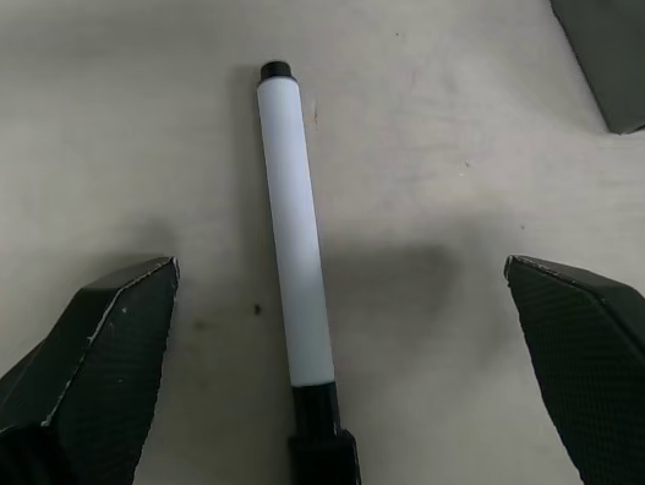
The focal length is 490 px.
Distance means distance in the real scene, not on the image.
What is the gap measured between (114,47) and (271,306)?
76mm

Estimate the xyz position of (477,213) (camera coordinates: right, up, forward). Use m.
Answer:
(0.039, 0.007, 0.122)

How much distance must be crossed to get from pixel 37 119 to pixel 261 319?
7.1cm

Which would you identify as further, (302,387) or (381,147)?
(381,147)

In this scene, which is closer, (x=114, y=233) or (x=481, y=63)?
(x=114, y=233)

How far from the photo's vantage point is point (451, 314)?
114mm

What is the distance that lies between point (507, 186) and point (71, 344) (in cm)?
10.6

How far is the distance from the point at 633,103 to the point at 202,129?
0.350ft

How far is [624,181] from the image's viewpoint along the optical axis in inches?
5.24

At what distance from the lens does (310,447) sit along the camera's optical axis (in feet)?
0.31

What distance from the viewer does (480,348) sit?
0.370ft

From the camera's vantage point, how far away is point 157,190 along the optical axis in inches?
4.32

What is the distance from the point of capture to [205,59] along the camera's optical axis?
120 millimetres

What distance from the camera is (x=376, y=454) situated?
0.10 metres

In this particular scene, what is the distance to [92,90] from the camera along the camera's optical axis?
11.4 cm

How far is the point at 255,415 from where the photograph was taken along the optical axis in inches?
3.98

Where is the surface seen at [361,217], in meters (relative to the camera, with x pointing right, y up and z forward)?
(0.009, 0.006, 0.116)

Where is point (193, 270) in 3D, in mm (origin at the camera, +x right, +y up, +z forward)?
(-28, -6, 106)

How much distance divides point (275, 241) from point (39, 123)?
64mm

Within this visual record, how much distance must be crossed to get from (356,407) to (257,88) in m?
0.08
